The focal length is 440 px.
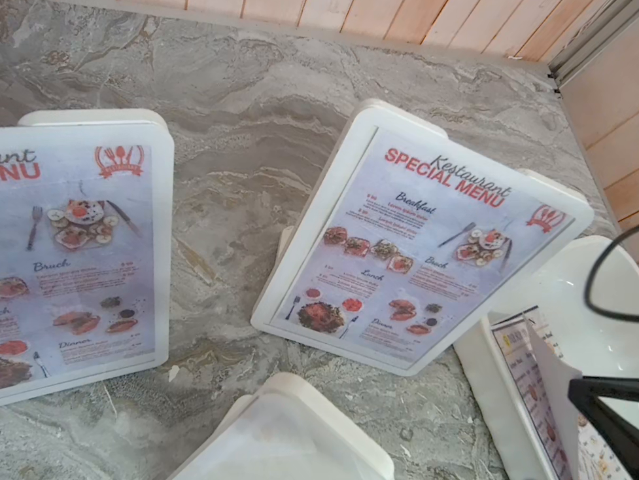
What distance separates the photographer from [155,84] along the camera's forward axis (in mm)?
447

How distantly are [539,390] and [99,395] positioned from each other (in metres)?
0.372

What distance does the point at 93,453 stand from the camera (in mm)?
305

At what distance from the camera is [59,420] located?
306mm

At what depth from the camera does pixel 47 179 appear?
0.608 feet

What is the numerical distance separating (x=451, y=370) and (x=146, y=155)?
360 mm

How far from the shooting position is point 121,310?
0.888ft

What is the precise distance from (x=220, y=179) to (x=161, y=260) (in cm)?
19.3

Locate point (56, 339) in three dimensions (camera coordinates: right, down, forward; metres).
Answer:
(-0.165, 0.058, 0.265)

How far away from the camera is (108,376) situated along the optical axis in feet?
1.061

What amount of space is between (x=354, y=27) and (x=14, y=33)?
1.301 feet

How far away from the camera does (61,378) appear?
30.0 cm

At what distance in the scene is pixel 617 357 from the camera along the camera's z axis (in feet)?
1.699

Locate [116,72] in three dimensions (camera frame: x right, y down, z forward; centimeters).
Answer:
(-20.4, -15.6, 43.6)

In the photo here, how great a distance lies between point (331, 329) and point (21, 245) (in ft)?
0.785

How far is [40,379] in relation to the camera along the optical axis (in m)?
0.290

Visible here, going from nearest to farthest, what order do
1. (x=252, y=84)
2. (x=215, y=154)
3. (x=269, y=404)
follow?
(x=269, y=404)
(x=215, y=154)
(x=252, y=84)

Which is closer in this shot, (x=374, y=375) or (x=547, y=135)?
(x=374, y=375)

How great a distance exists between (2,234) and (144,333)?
0.408ft

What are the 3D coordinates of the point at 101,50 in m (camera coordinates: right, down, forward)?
(-0.221, -0.178, 0.439)

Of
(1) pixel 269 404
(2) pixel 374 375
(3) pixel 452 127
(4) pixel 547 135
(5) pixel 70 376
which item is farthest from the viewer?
(4) pixel 547 135

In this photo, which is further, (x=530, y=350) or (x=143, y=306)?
(x=530, y=350)

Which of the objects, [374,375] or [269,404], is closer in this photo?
[269,404]
